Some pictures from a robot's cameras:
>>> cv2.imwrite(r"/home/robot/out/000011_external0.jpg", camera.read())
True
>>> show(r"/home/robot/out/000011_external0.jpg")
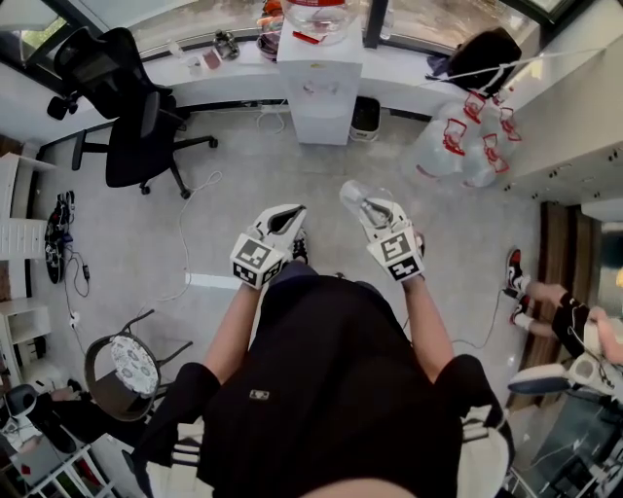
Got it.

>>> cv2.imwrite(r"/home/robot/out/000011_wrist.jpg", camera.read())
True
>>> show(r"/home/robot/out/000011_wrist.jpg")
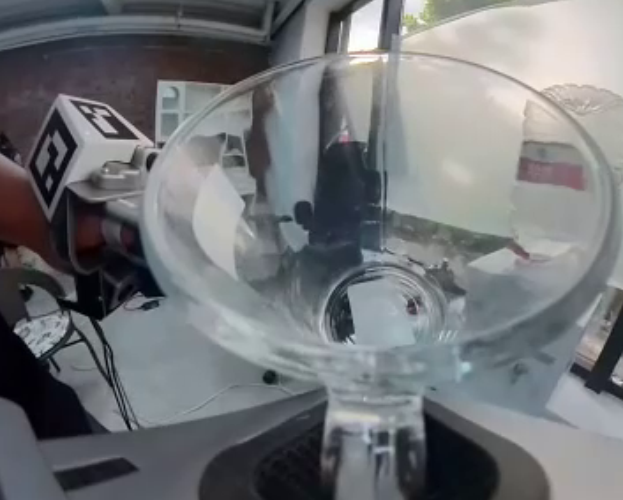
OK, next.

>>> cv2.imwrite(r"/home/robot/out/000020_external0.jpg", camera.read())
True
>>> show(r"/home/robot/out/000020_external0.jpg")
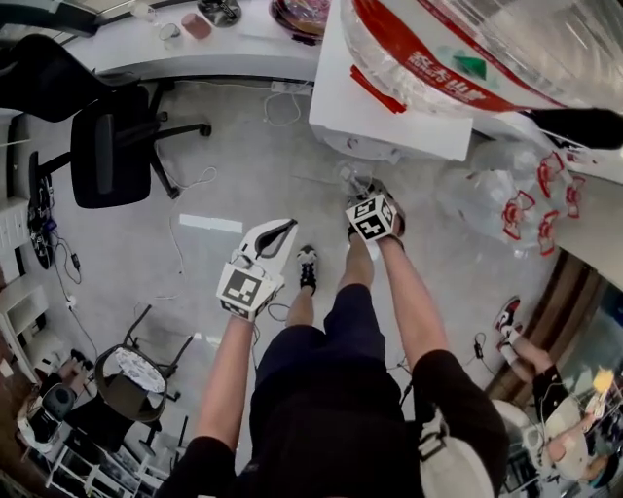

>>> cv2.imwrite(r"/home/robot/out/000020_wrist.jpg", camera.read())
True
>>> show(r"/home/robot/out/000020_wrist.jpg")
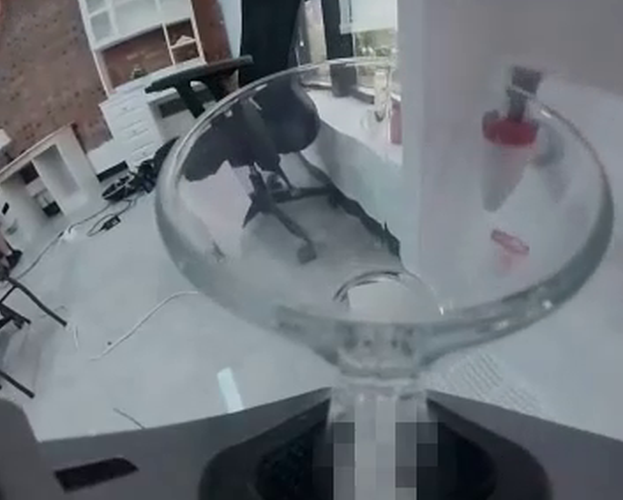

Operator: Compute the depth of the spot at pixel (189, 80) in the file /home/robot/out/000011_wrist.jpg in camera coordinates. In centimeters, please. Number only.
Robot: 271.7
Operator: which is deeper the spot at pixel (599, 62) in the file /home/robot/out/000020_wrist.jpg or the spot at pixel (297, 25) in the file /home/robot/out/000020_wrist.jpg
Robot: spot at pixel (297, 25) in the file /home/robot/out/000020_wrist.jpg
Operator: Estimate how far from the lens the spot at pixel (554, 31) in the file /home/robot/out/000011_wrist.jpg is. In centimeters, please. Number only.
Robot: 63.5
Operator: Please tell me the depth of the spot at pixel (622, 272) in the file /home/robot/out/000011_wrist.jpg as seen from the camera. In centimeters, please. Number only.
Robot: 53.3
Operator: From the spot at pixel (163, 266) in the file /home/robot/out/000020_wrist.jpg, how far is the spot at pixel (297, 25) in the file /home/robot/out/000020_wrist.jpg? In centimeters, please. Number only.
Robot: 112.6
